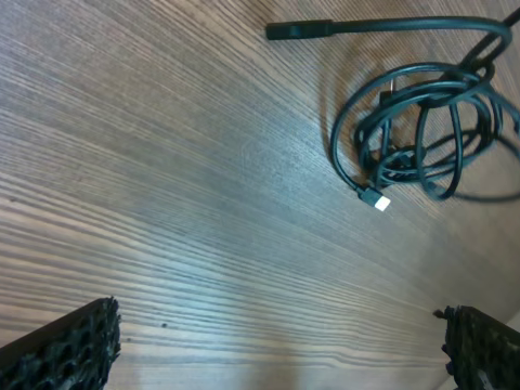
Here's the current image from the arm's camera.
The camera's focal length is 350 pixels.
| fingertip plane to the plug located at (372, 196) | 22.5 cm. |
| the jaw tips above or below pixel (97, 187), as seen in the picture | Below. |
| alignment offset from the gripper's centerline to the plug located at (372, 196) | 7.7 cm right; 7.3 cm down. |
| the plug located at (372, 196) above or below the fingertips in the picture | Above. |
